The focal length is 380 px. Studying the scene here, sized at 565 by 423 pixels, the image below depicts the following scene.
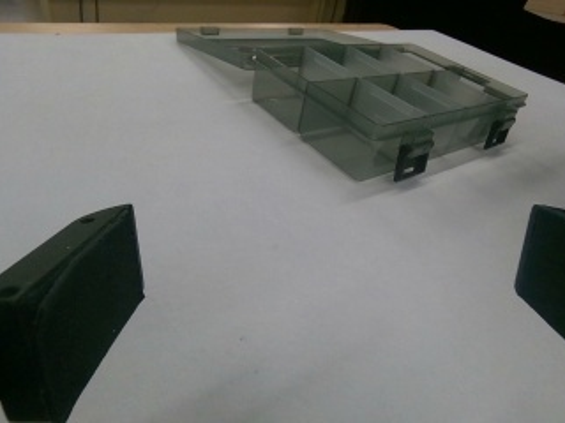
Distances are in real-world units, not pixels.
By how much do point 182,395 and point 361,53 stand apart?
0.982ft

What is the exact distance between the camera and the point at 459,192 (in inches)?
10.08

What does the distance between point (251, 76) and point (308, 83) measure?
0.117m

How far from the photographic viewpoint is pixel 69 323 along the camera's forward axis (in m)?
0.067

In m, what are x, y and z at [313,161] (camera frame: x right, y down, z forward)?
(0.021, -0.033, 0.254)

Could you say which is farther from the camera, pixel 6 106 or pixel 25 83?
pixel 25 83

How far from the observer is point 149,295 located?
0.152 meters

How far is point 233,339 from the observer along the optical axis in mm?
144

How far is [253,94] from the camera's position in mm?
306

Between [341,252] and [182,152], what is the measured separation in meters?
0.116

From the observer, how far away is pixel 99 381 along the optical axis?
4.86 inches

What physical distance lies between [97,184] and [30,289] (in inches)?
5.99

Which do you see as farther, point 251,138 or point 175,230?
point 251,138

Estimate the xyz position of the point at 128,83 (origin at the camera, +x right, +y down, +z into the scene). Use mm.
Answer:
(-119, -98, 295)

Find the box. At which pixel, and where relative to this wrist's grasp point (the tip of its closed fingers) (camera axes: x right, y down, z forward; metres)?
[373, 97], offset (0.053, -0.082, 0.157)

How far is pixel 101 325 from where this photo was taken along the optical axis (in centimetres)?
7.7

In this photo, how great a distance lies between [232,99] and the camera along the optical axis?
30.5 cm

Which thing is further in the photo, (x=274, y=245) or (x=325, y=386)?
(x=274, y=245)
